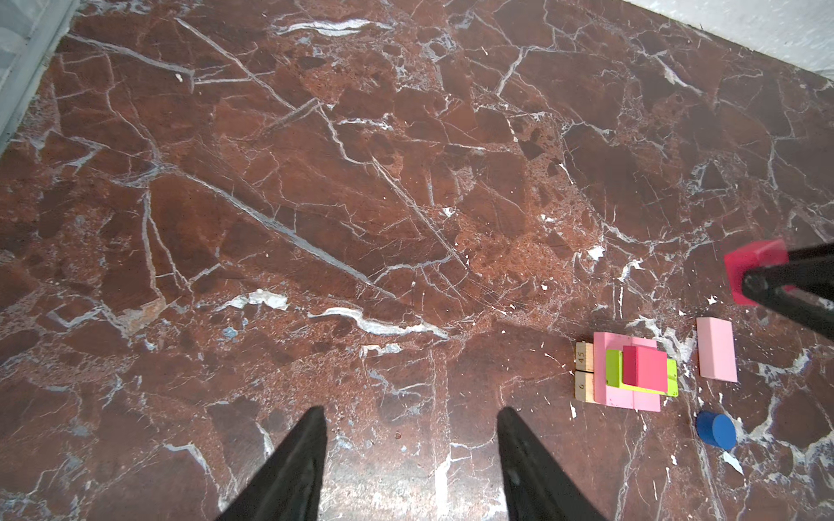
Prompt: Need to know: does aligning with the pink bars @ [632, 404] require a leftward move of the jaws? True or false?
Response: false

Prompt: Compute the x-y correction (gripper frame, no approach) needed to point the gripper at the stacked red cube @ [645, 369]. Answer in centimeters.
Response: 19.1 right / 9.5 down

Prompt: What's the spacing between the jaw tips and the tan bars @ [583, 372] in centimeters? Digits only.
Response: 25.5

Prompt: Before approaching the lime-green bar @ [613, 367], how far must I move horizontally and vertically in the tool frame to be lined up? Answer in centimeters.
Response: 17.7 right / 10.8 down

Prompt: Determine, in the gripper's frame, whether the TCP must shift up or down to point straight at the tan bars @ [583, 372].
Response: down

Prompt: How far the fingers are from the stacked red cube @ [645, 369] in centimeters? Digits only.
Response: 24.1

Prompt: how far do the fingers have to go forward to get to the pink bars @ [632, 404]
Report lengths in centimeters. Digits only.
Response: 11.8

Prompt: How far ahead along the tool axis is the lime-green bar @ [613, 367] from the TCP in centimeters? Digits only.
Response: 12.8

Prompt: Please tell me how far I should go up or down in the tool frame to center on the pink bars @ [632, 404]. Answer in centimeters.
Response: 14.0 down

